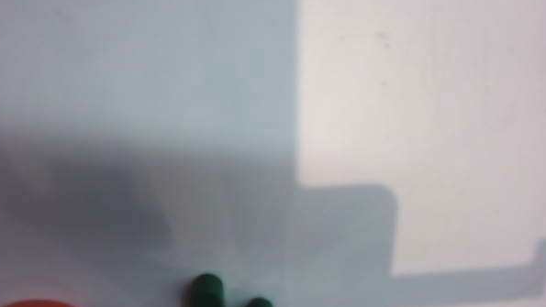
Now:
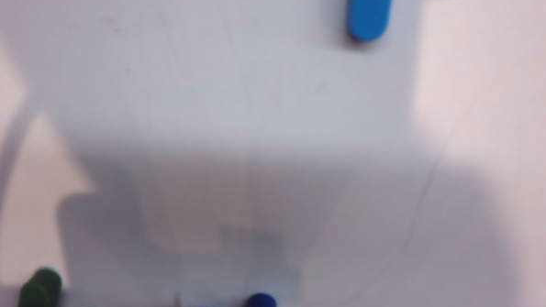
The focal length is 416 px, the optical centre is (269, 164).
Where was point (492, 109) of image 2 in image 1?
out of view
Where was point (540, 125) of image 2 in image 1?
out of view
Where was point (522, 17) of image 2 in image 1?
out of view
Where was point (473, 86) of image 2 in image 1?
out of view
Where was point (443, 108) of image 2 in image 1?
out of view
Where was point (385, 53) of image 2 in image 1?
out of view
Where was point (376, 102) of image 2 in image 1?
out of view
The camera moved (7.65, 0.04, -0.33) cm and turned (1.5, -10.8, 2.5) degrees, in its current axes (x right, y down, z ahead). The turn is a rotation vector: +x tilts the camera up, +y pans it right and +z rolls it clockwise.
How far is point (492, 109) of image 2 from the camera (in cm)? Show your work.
In image 1: out of view, so can't triangulate
Estimated depth ≈ 7.3 cm
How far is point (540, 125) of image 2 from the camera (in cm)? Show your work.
In image 1: out of view, so can't triangulate
Estimated depth ≈ 7.4 cm
